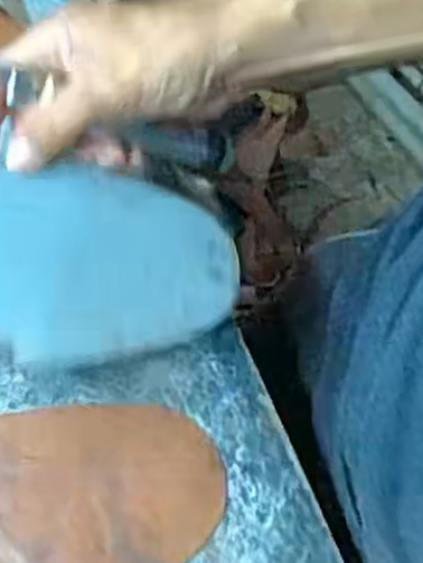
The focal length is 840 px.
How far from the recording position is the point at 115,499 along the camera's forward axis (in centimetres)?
41.6

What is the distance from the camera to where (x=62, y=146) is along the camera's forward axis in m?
0.378

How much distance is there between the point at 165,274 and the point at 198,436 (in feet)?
0.283

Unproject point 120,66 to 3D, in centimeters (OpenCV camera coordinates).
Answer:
(-4.0, -9.5, 36.0)

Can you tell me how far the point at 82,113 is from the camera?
363 millimetres

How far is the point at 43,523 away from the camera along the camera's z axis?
15.97 inches

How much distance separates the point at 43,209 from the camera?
15.27 inches

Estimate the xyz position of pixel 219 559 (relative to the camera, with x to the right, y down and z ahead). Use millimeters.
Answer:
(2, 127, 416)

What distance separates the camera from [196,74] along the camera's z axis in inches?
14.34

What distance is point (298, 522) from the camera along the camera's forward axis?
1.399ft

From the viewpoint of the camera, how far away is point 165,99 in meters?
0.369

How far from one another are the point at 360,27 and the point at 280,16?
0.130 feet

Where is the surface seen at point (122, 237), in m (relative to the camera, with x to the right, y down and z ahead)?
(-0.043, -0.021, 0.399)

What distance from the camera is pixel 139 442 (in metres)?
0.430

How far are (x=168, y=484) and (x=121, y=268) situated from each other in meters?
0.108

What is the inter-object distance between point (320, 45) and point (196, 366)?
17.4cm
